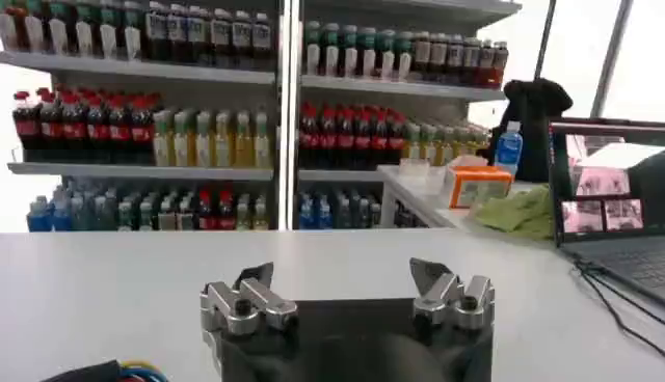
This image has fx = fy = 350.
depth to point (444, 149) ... 143.9 centimeters.
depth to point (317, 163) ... 138.6 centimeters.
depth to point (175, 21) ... 117.3 centimeters.
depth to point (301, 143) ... 133.1 centimeters.
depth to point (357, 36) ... 130.0 centimeters.
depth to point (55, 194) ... 133.4 centimeters.
